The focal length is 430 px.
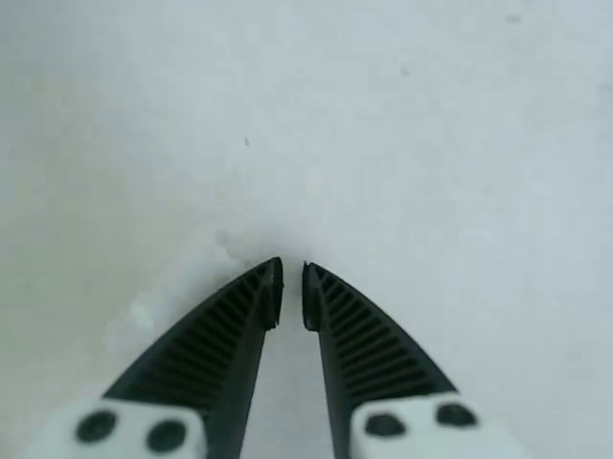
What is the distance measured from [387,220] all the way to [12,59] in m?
0.131

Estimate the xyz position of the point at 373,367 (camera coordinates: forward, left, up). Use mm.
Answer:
(94, -12, -30)

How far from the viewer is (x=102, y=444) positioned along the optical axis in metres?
0.072

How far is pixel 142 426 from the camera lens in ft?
0.246

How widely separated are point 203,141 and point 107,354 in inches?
3.52

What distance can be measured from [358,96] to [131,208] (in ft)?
0.280

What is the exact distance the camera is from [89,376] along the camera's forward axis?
0.166 meters

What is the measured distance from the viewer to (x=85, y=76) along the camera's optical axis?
0.137m

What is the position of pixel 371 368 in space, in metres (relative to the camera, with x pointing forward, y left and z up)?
(0.094, -0.012, -0.030)

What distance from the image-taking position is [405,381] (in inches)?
3.62

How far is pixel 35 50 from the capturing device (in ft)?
0.442

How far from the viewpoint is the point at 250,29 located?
0.439 ft

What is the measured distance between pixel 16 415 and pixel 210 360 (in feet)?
0.431

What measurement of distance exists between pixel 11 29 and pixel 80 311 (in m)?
0.096

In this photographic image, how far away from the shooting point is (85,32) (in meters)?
0.134

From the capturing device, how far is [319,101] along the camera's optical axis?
0.457 feet

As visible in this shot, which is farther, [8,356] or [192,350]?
[8,356]

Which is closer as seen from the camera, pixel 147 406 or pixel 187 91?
pixel 147 406

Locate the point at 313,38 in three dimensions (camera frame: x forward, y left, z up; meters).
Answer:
(0.135, 0.001, 0.060)

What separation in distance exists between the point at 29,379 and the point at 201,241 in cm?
9.0

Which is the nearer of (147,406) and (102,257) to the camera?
(147,406)
